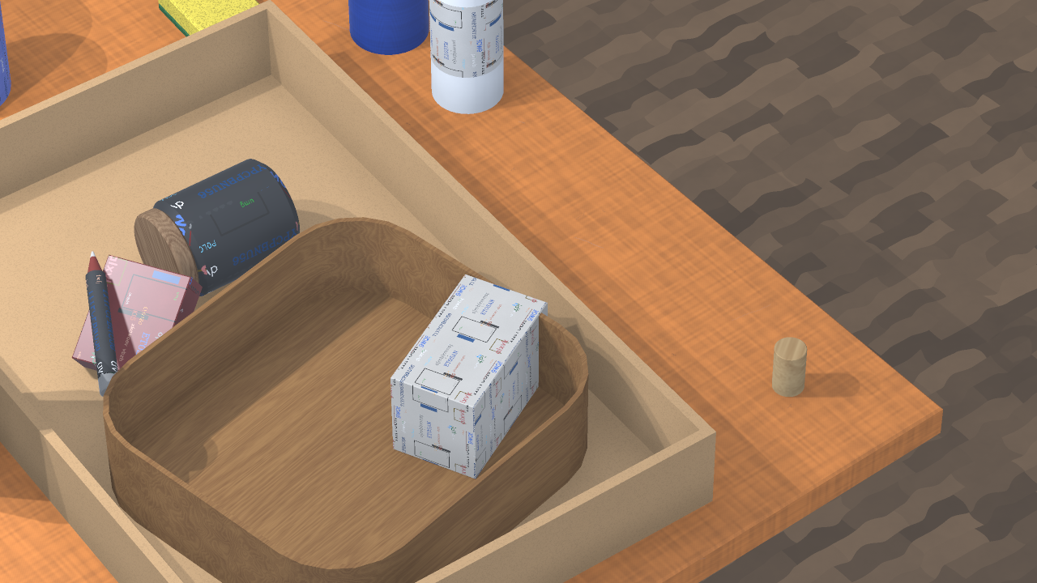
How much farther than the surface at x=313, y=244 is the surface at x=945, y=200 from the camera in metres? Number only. 1.17
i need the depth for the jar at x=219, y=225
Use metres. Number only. 2.81
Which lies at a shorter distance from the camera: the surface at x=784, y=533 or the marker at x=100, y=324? marker at x=100, y=324
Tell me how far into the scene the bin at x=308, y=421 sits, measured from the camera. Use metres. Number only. 2.75
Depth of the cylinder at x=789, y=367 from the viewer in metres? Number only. 2.76
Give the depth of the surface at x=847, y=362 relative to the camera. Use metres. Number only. 2.81
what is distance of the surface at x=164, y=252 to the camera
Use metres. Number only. 2.81
